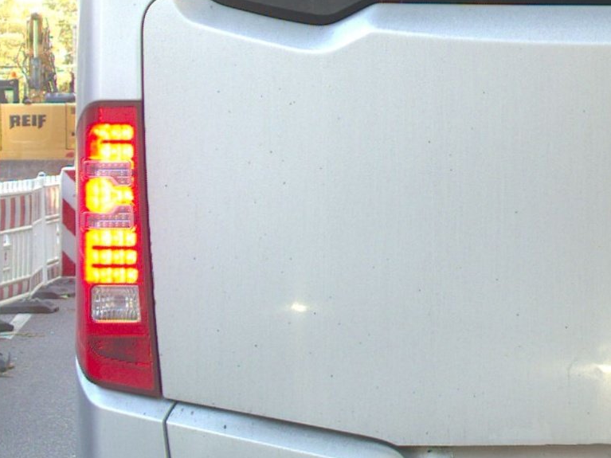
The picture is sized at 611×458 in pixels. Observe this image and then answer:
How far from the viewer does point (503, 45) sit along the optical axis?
6.25m

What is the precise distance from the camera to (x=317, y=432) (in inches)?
249

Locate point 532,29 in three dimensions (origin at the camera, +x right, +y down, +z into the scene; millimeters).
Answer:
(521, -456, 6245)

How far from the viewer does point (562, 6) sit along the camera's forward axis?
6277mm

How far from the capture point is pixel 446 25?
625cm

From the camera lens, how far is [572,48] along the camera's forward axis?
623 cm

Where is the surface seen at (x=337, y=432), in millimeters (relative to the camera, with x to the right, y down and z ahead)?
(74, 465, 6314)

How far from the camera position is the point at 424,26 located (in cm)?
684

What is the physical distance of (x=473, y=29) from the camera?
6.27 m

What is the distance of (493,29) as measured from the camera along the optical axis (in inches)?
246

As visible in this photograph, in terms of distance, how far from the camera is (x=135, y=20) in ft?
20.7
